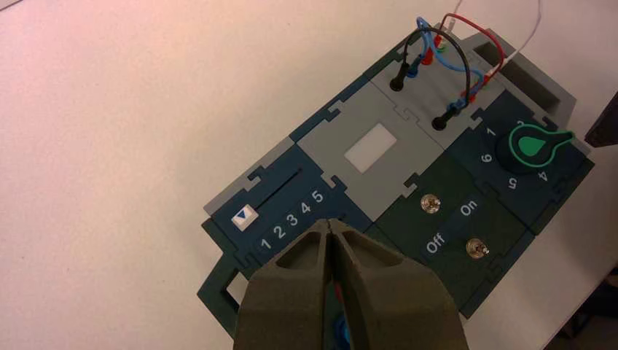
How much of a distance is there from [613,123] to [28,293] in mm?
569

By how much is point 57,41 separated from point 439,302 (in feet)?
1.748

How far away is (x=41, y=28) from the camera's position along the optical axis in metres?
0.413

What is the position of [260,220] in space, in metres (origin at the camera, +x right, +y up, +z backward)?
(-0.041, -0.038, -0.272)

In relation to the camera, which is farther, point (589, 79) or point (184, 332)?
point (589, 79)

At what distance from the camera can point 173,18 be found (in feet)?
1.401

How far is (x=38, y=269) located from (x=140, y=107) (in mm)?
209

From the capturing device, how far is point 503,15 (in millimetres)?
454

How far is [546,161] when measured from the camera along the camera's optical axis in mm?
278

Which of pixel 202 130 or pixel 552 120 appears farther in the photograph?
pixel 202 130

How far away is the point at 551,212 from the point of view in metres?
0.286

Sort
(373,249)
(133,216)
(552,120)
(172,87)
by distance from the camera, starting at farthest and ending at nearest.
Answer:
(172,87), (133,216), (552,120), (373,249)

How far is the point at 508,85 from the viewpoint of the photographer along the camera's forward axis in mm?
322

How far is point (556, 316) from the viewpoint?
1.136 feet

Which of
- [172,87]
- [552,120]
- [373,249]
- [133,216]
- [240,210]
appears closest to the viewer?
[373,249]

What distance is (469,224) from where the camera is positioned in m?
0.281

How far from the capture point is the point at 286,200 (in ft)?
0.911

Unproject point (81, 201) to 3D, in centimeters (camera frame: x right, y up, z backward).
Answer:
(-25.8, -2.9, -35.6)

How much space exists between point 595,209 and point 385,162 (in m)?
0.298

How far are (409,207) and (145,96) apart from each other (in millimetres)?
341

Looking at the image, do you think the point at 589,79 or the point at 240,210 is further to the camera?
the point at 589,79

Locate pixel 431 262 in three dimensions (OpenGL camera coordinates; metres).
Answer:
(0.106, -0.074, -0.270)

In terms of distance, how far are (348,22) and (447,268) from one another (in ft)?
1.132
